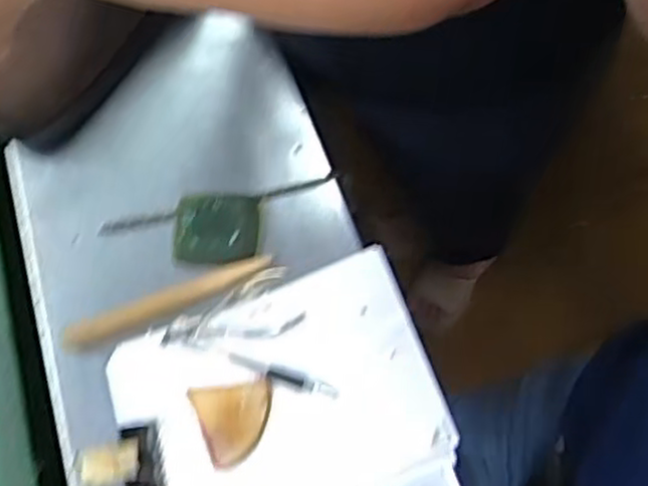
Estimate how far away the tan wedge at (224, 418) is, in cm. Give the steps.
Edges: (228, 384), (228, 469)
Real size ~ 5.8 cm
Size in pixels = 469 - 384 = 85 px
Focal length ~ 730 px
Depth = focal length * real size / size in pixels = 730 * 5.8 / 85 = 49.8 cm
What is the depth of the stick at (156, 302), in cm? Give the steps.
Edges: (62, 344), (271, 264)
Real size ~ 16.8 cm
Size in pixels = sqrt((271 - 62)**2 + (344 - 264)**2) = 224 px
Depth = focal length * real size / size in pixels = 730 * 16.8 / 224 = 54.8 cm
